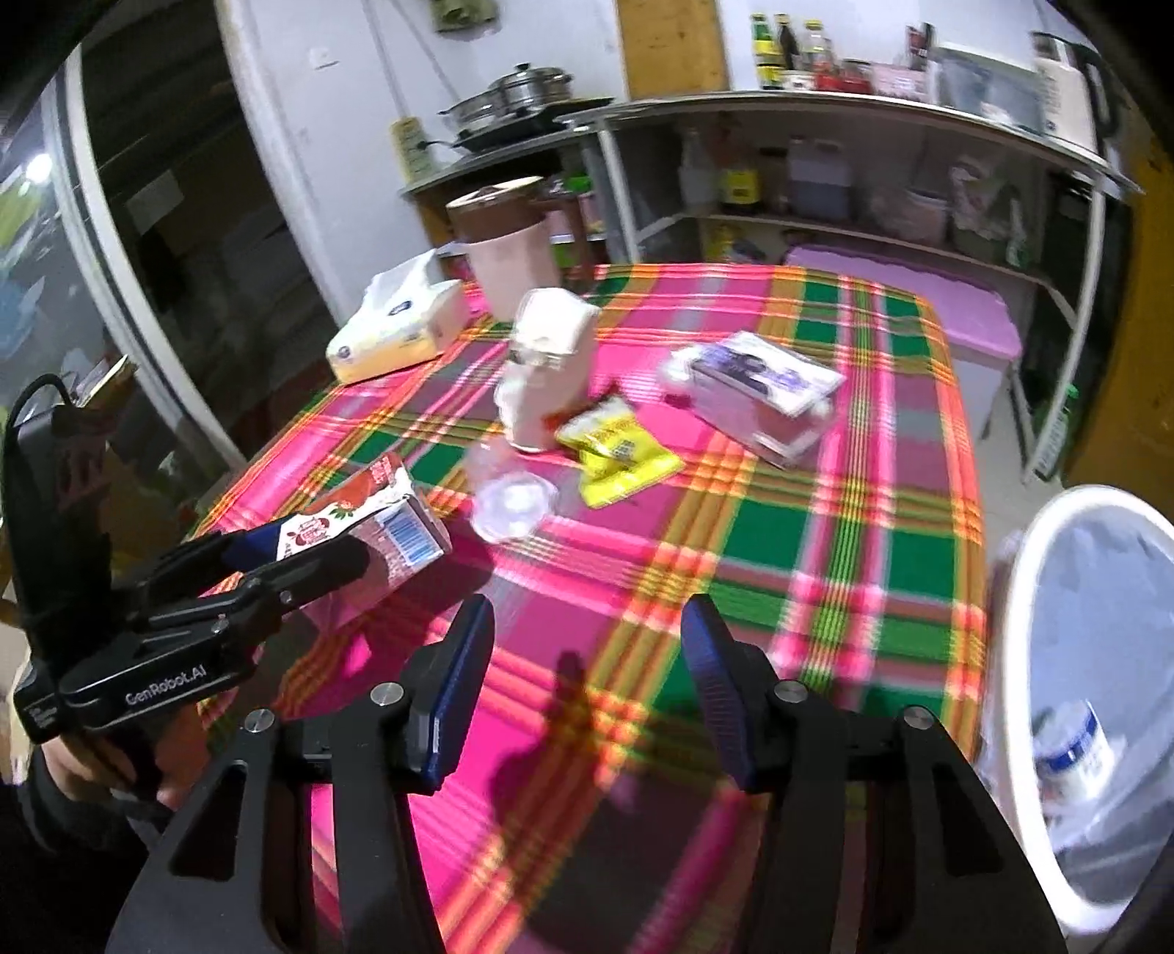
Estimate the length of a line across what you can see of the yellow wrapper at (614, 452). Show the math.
Real size: about 5.0 cm
Edge pixels: (588, 410), (639, 491)
Size in the image = sqrt((639 - 588)^2 + (491 - 410)^2) = 96 px
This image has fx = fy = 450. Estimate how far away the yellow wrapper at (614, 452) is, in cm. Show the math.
Distance from the camera = focal length * real size / size in the image = 450 * 5.0 / 96 = 23.4 cm
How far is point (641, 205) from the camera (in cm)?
92.7
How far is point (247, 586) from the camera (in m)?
0.118
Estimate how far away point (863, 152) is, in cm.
70.8
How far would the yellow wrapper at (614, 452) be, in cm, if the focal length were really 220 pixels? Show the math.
Distance from the camera = focal length * real size / size in the image = 220 * 5.0 / 96 = 11.5 cm
